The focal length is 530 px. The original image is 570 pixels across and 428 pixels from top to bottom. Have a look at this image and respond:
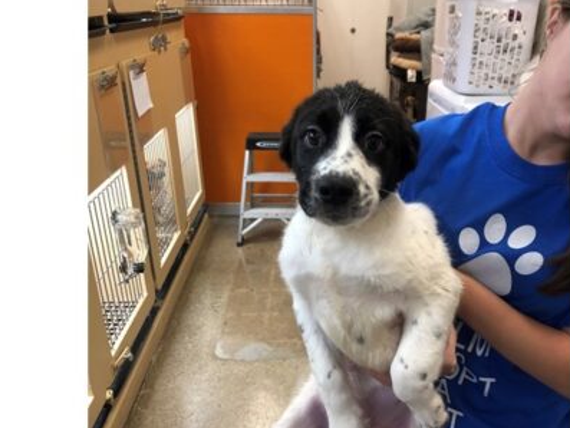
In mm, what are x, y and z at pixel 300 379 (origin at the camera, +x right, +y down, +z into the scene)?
(71, 759, 2398)

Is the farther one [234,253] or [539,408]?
[234,253]

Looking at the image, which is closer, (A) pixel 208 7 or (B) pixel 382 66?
(A) pixel 208 7

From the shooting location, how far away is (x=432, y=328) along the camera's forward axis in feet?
2.97

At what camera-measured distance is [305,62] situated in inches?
149

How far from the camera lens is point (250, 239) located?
387cm

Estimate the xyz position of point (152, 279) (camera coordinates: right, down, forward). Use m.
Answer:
(-0.65, 0.33, 2.69)

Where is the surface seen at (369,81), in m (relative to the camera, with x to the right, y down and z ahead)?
(0.89, -1.38, 5.59)

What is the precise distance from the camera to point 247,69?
383cm

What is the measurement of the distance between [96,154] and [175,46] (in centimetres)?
153

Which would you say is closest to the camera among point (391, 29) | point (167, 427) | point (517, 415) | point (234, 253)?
point (517, 415)

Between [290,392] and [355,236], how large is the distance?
5.07ft

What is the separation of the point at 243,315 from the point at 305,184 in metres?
2.11

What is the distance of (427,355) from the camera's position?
0.89 metres

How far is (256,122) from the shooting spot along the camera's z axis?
394cm

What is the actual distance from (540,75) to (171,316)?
8.03ft

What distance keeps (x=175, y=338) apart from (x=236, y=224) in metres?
1.47

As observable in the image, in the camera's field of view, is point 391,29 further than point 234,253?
Yes

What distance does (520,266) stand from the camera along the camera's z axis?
898 mm

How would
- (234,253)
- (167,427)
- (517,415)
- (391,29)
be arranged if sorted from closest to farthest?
(517,415) < (167,427) < (234,253) < (391,29)

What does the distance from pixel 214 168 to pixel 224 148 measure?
17cm

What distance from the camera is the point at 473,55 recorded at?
2239mm

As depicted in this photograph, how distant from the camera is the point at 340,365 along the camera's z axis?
1.10 metres
